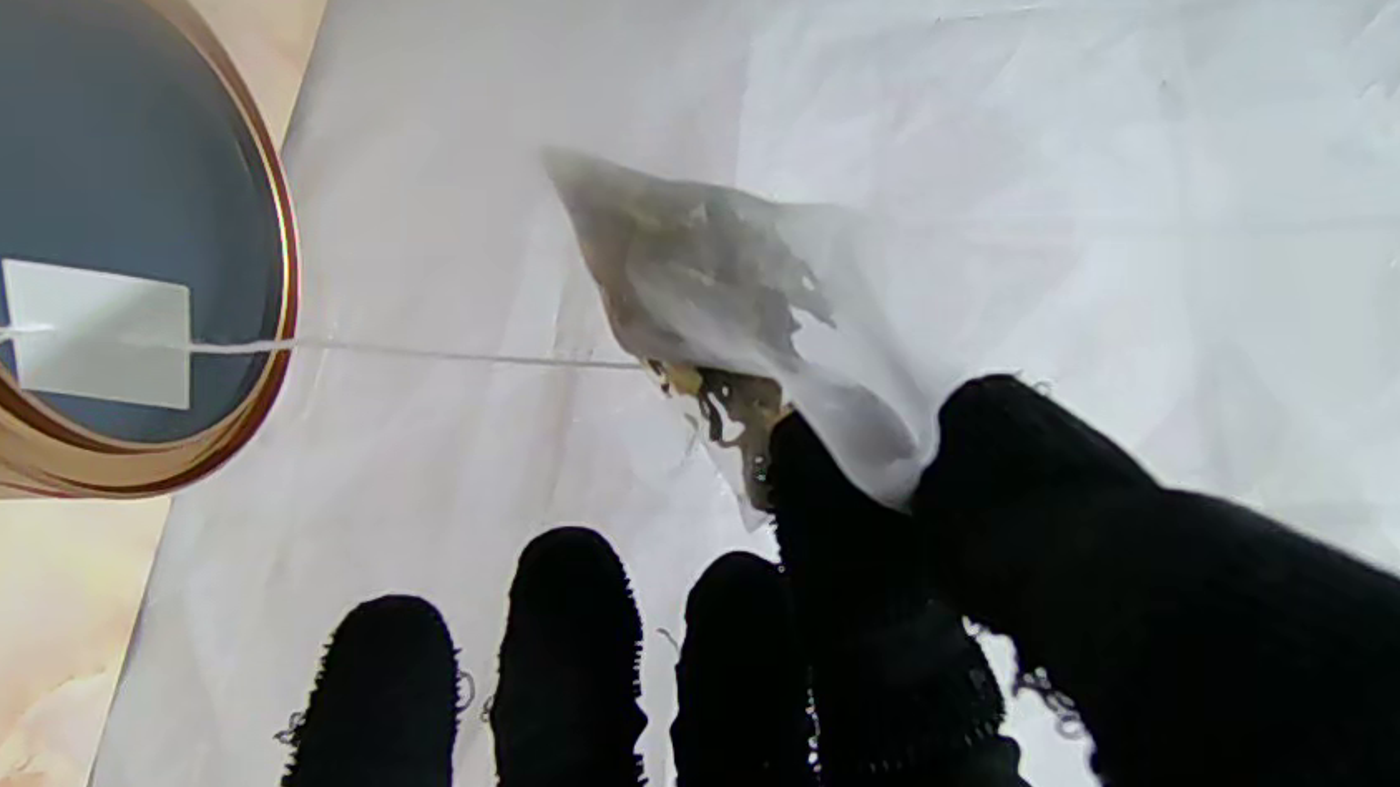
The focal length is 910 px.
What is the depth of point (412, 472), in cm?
37.7
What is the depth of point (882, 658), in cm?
10.4
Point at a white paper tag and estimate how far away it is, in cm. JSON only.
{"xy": [102, 324], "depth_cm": 16.1}
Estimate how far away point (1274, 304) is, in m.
0.36
